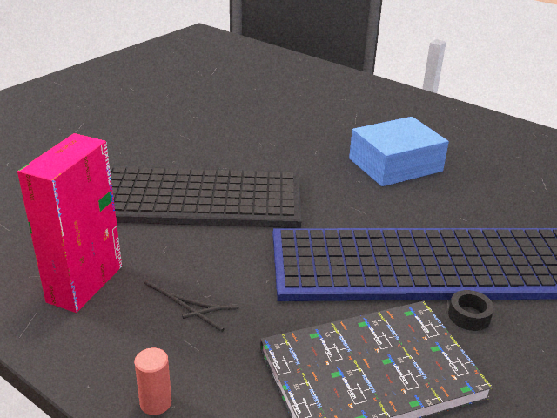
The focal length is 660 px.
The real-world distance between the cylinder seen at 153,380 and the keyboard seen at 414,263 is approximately 358 millimetres.
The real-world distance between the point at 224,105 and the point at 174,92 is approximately 111 millimetres.
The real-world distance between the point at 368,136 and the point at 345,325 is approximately 380 millimetres.
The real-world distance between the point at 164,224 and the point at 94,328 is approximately 206 millimetres.
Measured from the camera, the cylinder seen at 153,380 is 598 millimetres away.
